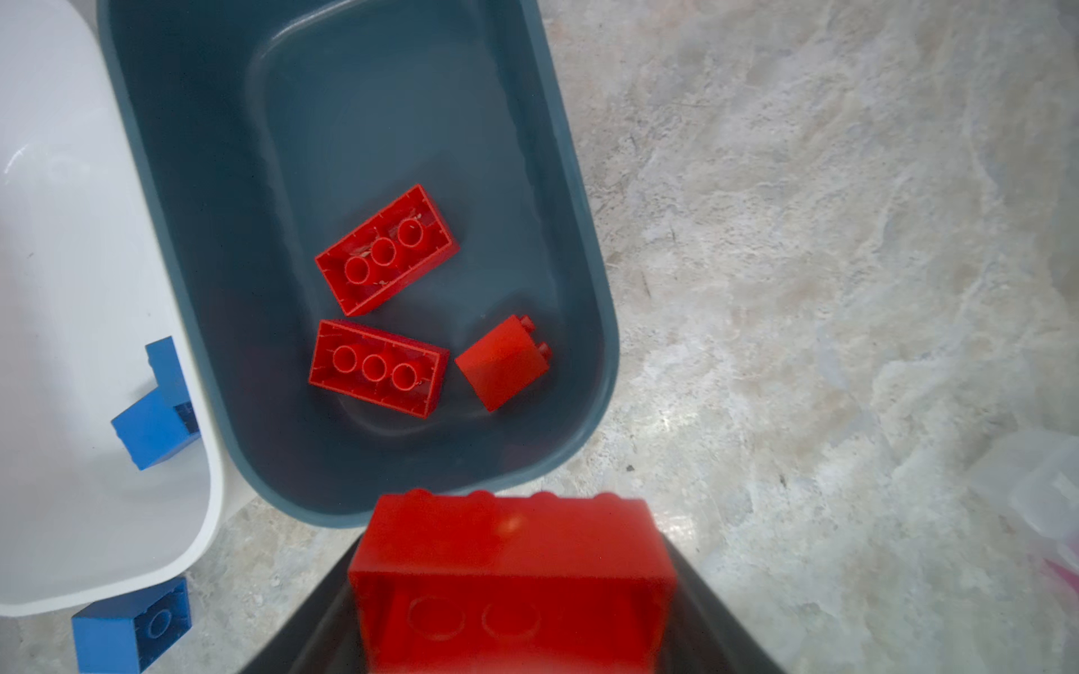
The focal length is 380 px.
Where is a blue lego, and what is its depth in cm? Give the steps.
Position in the image: (155, 433)
Edges: (135, 403), (172, 455)
Size in the image = √((172 - 135)² + (455 - 403)²) = 64 px
Physical size ≈ 3.4 cm
Depth = focal length · physical size / size in the image = 380 · 3.4 / 64 = 20.2 cm
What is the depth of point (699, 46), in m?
0.188
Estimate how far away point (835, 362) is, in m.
0.192
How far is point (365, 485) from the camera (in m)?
0.171
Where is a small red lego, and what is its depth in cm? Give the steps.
Position in the image: (503, 361)
Edges: (472, 386), (533, 340)
Size in the image = √((533 - 472)² + (386 - 340)²) = 76 px
Physical size ≈ 3.8 cm
Depth = focal length · physical size / size in the image = 380 · 3.8 / 76 = 19.0 cm
